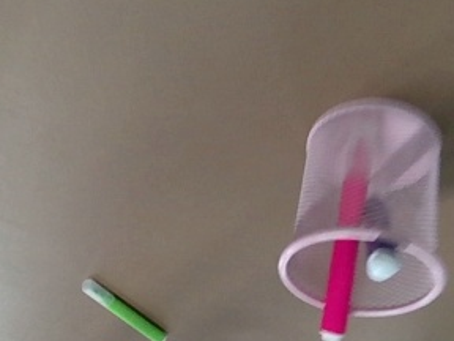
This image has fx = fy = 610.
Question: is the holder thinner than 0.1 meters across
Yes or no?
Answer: yes

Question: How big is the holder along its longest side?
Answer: It's about 0.125 meters long.

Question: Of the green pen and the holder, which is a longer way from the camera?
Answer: Farther: the green pen

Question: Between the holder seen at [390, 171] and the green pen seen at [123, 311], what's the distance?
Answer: They're about 0.376 meters apart.

